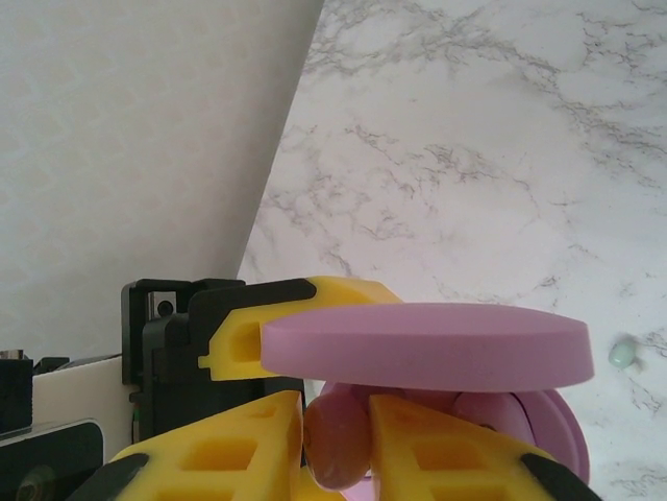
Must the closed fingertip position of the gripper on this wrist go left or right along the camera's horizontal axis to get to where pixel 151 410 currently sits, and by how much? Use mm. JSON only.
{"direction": "left", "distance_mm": 56}

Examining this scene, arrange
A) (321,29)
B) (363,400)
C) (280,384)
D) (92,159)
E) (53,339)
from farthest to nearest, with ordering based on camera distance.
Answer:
1. (321,29)
2. (53,339)
3. (92,159)
4. (280,384)
5. (363,400)

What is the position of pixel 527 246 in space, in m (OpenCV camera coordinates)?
(0.182, -0.006, 0.384)

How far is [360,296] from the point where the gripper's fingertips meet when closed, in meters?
0.029

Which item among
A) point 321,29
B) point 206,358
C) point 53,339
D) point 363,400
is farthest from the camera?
point 321,29

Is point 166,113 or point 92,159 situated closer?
point 92,159

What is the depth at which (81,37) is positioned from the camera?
0.502 m

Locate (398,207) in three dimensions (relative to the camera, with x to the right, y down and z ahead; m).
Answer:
(0.078, -0.056, 0.494)

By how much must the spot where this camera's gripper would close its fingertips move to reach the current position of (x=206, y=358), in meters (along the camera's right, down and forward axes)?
(-0.036, -0.006, 0.024)

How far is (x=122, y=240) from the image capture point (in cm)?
61.3

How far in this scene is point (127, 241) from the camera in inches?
24.35

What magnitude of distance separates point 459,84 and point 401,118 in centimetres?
7.8

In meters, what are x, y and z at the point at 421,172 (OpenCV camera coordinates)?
(0.102, -0.094, 0.477)

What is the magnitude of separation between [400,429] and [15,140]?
0.596m

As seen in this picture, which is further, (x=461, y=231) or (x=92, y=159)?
(x=92, y=159)

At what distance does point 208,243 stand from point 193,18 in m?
0.347

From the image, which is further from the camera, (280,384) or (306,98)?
(306,98)

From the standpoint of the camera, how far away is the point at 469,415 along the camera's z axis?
8.2 centimetres

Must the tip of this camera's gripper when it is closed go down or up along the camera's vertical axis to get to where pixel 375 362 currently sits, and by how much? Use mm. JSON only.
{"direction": "up", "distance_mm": 19}

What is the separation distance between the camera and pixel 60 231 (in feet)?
1.813

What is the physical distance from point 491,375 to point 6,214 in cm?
62.4

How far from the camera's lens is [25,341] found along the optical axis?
1.847 ft

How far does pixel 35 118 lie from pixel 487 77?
52.9cm

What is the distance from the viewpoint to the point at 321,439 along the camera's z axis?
87 millimetres

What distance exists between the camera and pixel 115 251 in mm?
611

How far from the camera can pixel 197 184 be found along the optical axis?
66.8cm
